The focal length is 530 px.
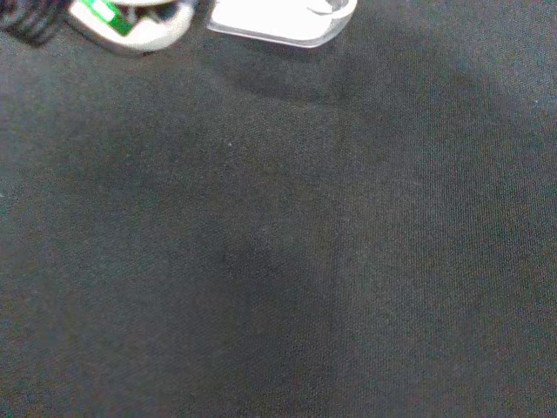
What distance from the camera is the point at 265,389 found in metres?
0.139

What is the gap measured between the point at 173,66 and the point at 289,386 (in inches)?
4.29

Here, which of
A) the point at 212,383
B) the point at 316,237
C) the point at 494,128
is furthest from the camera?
the point at 494,128

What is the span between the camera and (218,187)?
6.38 inches

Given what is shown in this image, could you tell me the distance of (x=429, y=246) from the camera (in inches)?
6.36

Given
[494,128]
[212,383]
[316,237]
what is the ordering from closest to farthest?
[212,383] < [316,237] < [494,128]

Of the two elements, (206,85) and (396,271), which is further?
(206,85)

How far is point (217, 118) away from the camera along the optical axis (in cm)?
17.2

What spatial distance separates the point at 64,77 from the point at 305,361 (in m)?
0.117

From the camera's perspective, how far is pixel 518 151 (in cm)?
18.0

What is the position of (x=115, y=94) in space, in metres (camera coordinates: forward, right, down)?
(0.172, -0.053, -0.037)

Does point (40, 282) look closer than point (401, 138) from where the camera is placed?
Yes

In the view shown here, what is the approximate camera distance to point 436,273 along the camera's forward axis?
158 mm

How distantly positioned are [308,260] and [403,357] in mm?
37

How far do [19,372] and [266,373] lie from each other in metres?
0.062

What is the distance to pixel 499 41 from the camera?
0.656ft

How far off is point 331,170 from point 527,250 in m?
0.065

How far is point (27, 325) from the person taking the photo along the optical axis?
13.9 cm

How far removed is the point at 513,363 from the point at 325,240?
6.2 centimetres

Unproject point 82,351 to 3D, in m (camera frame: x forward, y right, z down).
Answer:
(0.138, -0.051, 0.037)

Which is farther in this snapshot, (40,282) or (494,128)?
(494,128)

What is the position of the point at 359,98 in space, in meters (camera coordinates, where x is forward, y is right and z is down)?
(0.182, 0.027, -0.038)

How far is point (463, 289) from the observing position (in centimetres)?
15.7
